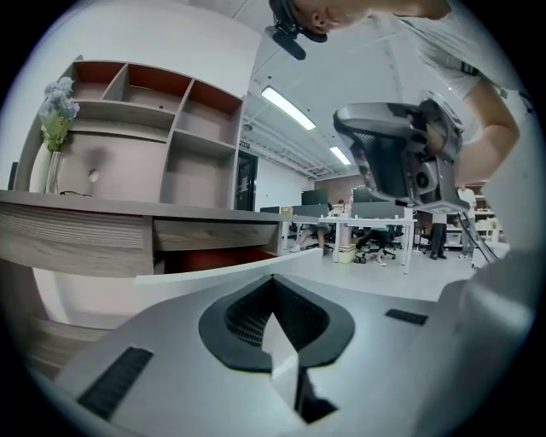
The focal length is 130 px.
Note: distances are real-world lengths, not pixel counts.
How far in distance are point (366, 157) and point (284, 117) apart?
9.311ft

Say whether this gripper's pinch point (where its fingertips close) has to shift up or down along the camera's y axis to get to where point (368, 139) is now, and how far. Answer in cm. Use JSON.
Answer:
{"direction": "up", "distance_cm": 13.8}

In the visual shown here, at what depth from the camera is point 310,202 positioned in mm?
2504

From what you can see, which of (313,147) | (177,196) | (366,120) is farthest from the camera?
(313,147)

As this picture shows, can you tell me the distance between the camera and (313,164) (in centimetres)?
400.2

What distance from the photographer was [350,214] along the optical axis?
1868 mm

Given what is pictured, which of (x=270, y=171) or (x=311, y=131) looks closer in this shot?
(x=311, y=131)

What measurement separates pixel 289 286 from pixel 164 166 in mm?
447

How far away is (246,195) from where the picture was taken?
11.777 ft

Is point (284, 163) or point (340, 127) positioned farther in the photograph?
point (284, 163)

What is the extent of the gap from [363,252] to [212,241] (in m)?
3.086

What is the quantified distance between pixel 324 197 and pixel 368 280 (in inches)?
60.22

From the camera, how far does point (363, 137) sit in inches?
4.27

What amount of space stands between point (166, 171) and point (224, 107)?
0.414 meters

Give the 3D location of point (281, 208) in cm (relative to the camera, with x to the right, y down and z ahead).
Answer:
(19.8, -20.0, 291.8)

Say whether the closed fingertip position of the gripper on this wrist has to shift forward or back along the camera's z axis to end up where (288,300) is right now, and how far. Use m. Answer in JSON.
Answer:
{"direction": "back", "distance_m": 0.028}

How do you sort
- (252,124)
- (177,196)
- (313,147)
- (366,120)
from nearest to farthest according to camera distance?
(366,120) → (177,196) → (252,124) → (313,147)

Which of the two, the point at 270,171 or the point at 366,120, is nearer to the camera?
the point at 366,120

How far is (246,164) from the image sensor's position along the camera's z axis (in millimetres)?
3620

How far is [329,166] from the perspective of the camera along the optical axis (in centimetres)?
411.1

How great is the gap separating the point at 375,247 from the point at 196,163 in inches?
149.22

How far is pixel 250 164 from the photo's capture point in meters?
3.564

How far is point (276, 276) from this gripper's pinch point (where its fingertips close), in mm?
12

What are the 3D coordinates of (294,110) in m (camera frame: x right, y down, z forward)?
(0.341, -1.636, 1.618)

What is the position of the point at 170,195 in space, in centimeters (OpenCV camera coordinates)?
(-38.3, -8.1, 40.6)

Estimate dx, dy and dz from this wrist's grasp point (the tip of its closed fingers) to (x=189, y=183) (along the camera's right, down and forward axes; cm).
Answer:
(-34.1, -19.2, 34.8)

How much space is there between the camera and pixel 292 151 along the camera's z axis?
336.2 centimetres
